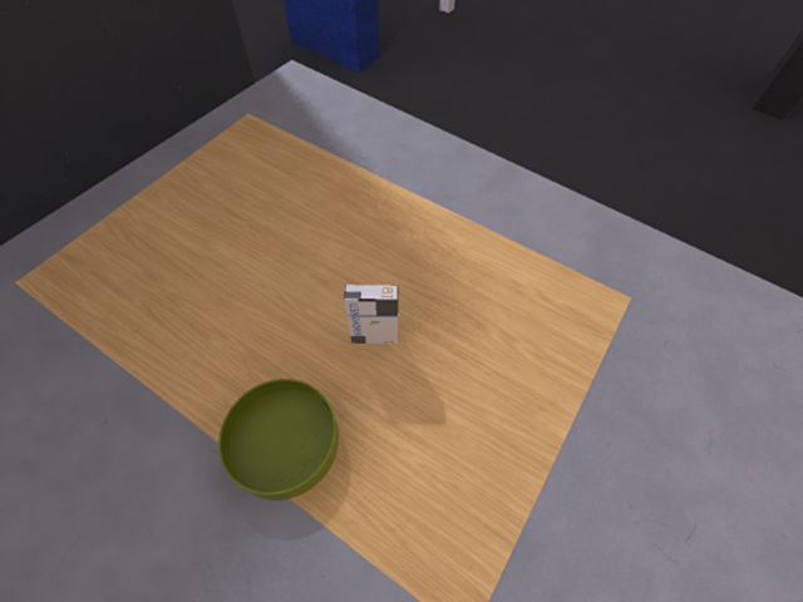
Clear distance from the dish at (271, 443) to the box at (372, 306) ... 0.059 metres
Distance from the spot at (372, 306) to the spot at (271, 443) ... 0.138 metres
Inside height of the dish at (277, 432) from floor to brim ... 0.019 metres
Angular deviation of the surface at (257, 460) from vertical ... 90°
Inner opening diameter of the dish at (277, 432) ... 0.087 metres
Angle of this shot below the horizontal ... 58°
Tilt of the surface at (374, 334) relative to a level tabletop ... 90°
